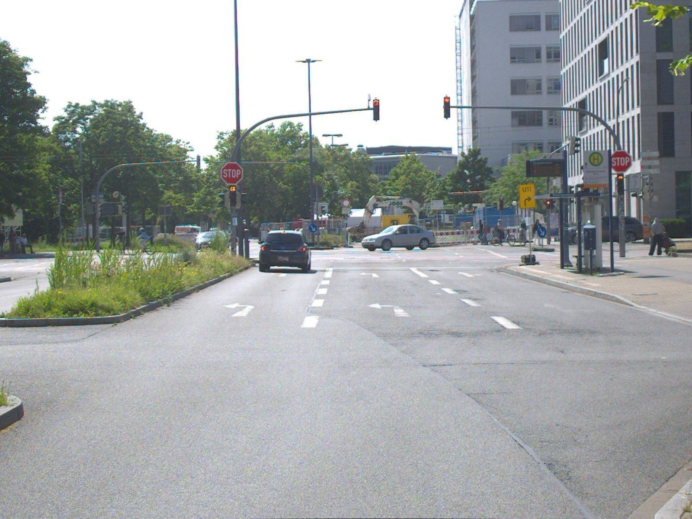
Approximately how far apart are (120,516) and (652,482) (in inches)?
124

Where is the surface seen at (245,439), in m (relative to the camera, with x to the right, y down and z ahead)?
(-0.72, 1.28, 10.67)

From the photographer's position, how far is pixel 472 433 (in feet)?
36.4

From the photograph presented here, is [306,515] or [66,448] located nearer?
[306,515]

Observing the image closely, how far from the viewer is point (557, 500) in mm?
8219

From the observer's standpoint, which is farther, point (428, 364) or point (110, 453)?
point (428, 364)

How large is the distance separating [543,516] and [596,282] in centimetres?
3019

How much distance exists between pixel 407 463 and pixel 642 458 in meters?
1.59

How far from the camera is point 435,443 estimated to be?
1056 centimetres

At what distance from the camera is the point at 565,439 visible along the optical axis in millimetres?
10800

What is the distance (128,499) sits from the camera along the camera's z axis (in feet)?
27.1

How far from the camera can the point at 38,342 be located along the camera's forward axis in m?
19.1

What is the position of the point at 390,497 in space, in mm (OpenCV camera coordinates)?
(249, 1322, 8303)

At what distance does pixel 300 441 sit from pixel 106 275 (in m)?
17.4

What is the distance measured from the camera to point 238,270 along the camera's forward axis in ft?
148

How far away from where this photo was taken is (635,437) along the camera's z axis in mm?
10860

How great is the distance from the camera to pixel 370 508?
8.01 metres

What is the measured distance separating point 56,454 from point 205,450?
0.99 metres

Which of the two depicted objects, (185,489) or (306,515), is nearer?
(306,515)

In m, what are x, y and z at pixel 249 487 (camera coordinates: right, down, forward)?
(-0.56, 1.33, 8.69)

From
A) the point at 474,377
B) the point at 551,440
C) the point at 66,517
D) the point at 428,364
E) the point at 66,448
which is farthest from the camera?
the point at 428,364

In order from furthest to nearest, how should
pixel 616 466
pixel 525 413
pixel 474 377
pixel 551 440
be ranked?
pixel 474 377 > pixel 525 413 > pixel 551 440 > pixel 616 466

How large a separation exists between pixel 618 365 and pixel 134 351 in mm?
5858
